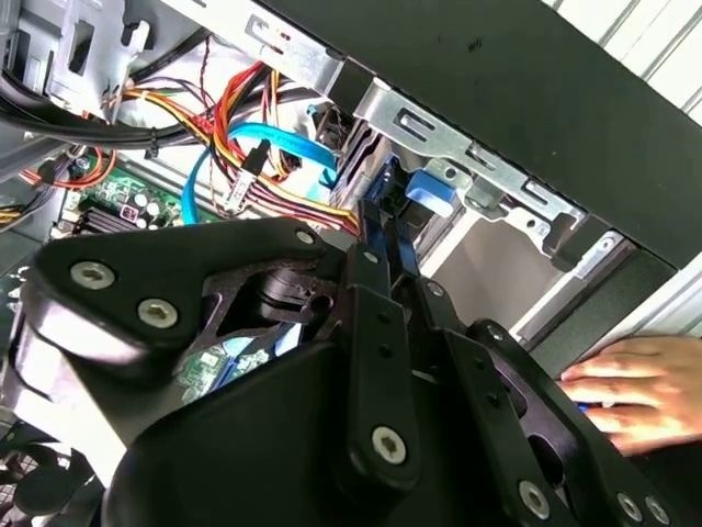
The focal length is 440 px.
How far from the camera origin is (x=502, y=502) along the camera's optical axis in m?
0.063

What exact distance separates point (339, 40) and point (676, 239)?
0.123 meters

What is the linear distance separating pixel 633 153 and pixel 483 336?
7.1 centimetres

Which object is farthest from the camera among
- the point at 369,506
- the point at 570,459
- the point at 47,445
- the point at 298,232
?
the point at 47,445

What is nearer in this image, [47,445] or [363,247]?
[363,247]

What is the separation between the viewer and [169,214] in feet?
1.012

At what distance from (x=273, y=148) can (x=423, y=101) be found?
129 millimetres

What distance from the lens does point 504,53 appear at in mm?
112

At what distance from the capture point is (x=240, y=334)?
105 mm

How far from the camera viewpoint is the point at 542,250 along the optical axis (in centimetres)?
16.0

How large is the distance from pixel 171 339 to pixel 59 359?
17mm

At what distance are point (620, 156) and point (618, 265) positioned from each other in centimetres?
4.0

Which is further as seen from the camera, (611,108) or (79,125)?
(79,125)

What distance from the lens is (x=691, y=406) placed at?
35.1 centimetres

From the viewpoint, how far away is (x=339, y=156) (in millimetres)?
215

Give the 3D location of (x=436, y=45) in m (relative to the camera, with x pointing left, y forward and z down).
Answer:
(-0.022, 0.111, -0.056)

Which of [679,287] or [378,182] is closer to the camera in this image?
[378,182]

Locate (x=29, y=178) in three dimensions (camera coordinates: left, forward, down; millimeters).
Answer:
(193, 259, -50)

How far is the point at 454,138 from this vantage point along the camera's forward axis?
0.421ft

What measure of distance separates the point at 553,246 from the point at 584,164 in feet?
0.112

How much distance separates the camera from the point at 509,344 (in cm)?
11.7

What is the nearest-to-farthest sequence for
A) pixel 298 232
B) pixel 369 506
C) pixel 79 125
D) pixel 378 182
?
pixel 369 506, pixel 298 232, pixel 378 182, pixel 79 125

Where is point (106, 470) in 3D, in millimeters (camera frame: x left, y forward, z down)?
(37, 66, 32)
